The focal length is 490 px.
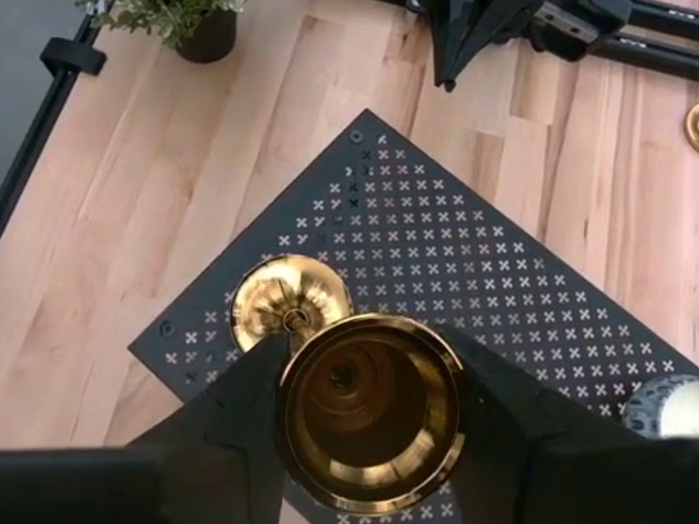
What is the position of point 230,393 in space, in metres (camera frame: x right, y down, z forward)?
(-0.017, 0.019, 0.070)

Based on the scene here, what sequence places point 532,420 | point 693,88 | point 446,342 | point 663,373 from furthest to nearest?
point 693,88, point 663,373, point 446,342, point 532,420

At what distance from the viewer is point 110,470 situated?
0.108 ft

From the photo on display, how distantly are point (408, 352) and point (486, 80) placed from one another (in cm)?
49.4

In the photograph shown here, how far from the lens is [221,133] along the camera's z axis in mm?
468

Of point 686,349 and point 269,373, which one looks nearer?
point 269,373

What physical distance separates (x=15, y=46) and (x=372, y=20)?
1406mm

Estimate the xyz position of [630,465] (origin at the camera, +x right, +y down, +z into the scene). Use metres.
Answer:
(0.027, 0.020, 0.049)

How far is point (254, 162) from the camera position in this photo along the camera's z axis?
463mm

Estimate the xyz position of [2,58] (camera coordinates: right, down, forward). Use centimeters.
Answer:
(-103.8, -61.1, 138.1)

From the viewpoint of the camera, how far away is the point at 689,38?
56.8cm

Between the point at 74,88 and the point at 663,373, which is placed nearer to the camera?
the point at 663,373

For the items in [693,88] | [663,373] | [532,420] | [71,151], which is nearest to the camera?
[532,420]

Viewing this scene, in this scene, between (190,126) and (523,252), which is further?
(190,126)

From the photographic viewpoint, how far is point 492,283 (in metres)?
0.310

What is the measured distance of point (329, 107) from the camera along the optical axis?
0.491 m

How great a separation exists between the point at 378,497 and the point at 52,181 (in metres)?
0.461

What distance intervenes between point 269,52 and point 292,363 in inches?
19.15

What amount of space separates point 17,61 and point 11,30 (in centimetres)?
11.6

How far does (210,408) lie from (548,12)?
37.4 centimetres

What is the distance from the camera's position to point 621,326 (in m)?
0.312

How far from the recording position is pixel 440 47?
33.7 cm

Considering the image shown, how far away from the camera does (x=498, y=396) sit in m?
0.074
